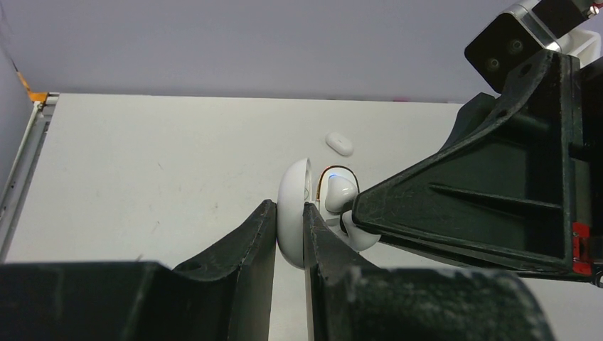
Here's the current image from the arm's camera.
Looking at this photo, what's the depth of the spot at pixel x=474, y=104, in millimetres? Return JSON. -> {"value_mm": 181}
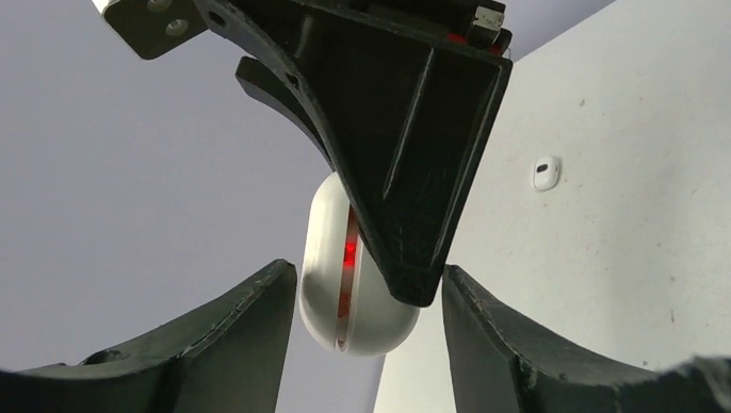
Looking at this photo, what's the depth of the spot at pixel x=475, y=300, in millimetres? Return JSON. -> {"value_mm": 106}
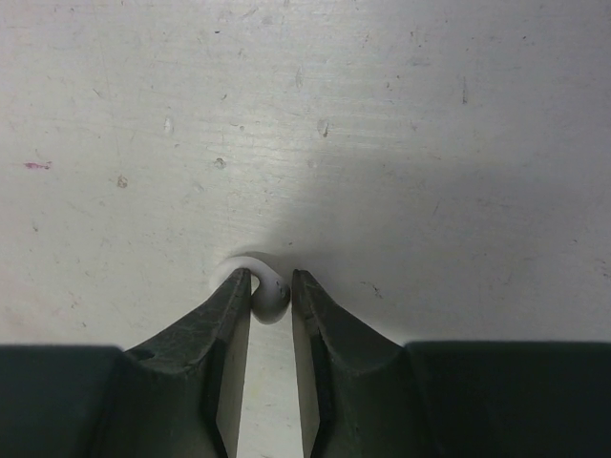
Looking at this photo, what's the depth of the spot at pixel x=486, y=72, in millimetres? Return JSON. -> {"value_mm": 109}
